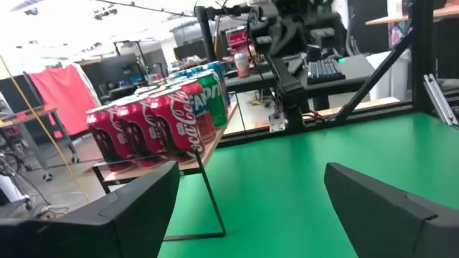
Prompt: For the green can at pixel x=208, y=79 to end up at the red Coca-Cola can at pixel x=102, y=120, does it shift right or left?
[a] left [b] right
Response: [a] left

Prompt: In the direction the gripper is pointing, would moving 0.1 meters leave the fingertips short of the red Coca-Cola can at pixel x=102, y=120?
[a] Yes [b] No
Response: [a] Yes

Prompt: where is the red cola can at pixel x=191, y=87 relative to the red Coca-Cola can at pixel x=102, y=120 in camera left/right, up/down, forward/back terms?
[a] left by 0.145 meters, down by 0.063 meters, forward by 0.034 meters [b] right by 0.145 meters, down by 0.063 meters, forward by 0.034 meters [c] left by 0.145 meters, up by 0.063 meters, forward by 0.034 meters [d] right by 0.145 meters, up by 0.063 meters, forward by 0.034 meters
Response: [d] right by 0.145 meters, up by 0.063 meters, forward by 0.034 meters

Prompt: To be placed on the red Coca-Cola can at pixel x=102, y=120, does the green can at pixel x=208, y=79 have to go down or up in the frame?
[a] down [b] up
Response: [a] down

